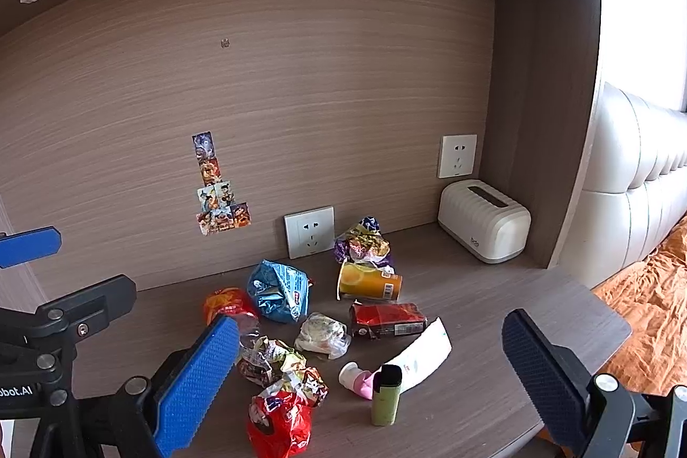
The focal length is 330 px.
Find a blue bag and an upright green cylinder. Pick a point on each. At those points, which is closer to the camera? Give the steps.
Blue bag: pixel (277, 292), depth ≈ 40.8 cm
Upright green cylinder: pixel (387, 395), depth ≈ 26.7 cm
Comparison: 26.7 < 40.8
Closer: upright green cylinder
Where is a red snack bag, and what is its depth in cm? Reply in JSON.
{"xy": [277, 430], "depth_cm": 24.2}
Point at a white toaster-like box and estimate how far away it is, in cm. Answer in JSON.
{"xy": [484, 226], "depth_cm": 52.8}
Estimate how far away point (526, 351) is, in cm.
9.2
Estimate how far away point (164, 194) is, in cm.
41.3
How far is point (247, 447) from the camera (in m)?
0.268
